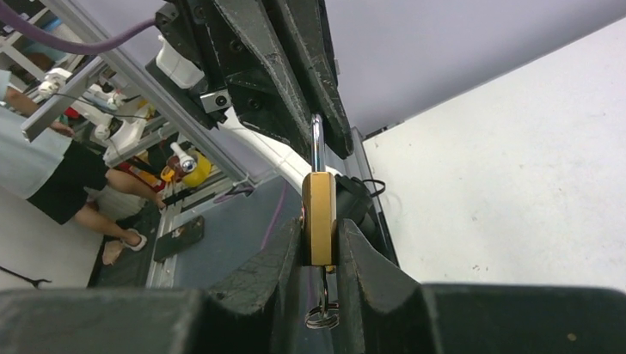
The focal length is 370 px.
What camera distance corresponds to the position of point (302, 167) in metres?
0.550

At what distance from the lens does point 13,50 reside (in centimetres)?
218.7

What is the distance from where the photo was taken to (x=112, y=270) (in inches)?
93.60

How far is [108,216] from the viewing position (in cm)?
241.8

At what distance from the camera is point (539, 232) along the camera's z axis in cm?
52.3

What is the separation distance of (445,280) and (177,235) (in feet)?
2.159

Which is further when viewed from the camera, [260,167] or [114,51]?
[260,167]

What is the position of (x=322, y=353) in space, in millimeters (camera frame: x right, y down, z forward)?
(14, 274, 575)

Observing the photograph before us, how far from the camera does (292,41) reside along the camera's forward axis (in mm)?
156

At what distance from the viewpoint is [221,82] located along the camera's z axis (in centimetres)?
20.5

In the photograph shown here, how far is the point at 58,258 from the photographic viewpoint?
7.420 ft

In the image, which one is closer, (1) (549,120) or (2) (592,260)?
(2) (592,260)

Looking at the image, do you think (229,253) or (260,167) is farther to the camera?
(260,167)

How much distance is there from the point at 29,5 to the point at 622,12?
44.76 inches

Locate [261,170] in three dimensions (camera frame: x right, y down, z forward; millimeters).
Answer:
(-124, -16, 920)

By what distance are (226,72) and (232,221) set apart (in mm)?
723

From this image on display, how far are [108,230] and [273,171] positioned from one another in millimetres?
1894
